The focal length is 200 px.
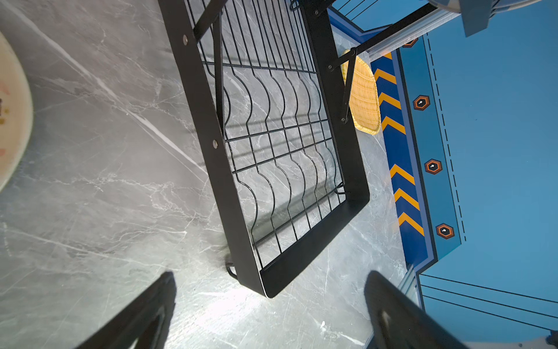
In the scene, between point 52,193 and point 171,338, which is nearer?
point 52,193

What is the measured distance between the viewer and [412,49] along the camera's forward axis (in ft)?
2.100

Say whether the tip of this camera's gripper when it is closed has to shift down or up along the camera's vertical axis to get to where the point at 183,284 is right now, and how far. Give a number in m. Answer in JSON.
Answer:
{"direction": "down", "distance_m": 0.063}

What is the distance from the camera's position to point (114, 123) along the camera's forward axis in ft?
0.616

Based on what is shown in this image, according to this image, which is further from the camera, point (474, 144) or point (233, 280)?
point (474, 144)

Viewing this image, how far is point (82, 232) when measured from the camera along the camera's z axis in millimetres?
165

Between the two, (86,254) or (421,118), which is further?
(421,118)

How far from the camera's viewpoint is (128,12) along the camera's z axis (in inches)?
8.11

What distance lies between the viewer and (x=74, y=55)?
174mm

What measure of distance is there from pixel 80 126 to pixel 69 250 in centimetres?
9.9

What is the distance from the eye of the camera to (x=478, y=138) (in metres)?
0.553

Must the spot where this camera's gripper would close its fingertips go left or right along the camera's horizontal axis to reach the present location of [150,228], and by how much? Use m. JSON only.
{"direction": "left", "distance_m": 0.123}

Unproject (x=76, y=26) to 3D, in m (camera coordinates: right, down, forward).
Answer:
(-0.179, -0.124, 0.178)

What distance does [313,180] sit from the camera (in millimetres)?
375

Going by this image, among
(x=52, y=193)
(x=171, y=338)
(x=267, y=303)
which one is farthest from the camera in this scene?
(x=267, y=303)

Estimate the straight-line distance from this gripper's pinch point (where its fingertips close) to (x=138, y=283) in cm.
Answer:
16.4

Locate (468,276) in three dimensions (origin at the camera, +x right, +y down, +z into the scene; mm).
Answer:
(601, 301, 597)

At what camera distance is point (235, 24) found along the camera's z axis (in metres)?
0.289

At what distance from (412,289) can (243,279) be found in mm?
731

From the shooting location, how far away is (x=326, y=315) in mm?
359

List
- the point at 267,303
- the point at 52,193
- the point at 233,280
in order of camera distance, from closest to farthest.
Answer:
the point at 52,193, the point at 233,280, the point at 267,303

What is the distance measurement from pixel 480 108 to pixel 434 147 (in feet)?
0.449

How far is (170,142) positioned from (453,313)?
936mm

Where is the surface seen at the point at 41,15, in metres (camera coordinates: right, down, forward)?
(-0.195, -0.123, 0.164)

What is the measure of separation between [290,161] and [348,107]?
0.148 meters

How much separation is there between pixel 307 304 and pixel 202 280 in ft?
0.648

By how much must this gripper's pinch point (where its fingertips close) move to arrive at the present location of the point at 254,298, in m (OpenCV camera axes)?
(-0.025, 0.110, 0.169)
